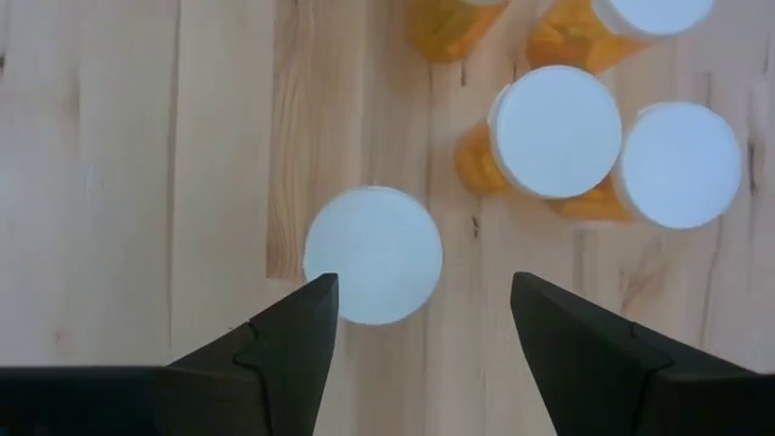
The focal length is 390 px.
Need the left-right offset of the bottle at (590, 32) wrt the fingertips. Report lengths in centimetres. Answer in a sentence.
I need to move sideways to line up with the bottle at (590, 32), and the move is 6.9 centimetres right.

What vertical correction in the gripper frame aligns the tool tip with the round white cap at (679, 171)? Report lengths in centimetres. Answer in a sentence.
For the arm to point straight at the round white cap at (679, 171), its up/down shift in the end effector's frame is 2.4 centimetres up.

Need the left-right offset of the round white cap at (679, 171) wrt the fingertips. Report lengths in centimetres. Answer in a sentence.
I need to move sideways to line up with the round white cap at (679, 171), and the move is 9.2 centimetres right.

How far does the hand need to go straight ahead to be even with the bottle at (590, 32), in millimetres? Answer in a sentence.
In the pointing direction, the distance still to close between the jaws and the bottle at (590, 32) is 74 millimetres.

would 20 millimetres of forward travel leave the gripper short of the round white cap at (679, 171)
yes

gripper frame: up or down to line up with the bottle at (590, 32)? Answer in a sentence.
To aim directly at the bottle at (590, 32), the end effector must shift, in its own frame, up.

